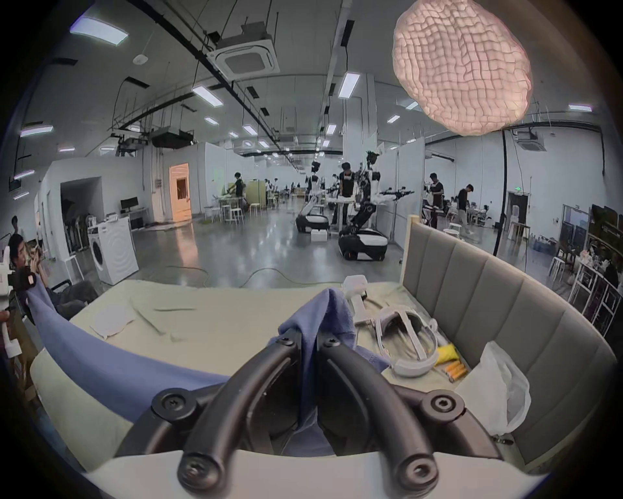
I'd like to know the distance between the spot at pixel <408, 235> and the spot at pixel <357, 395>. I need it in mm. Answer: 991 millimeters
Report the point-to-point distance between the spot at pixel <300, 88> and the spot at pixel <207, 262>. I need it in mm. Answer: 6242 millimeters
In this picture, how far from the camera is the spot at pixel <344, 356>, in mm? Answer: 75 millimeters
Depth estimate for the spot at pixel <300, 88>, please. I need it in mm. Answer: 4731 millimeters
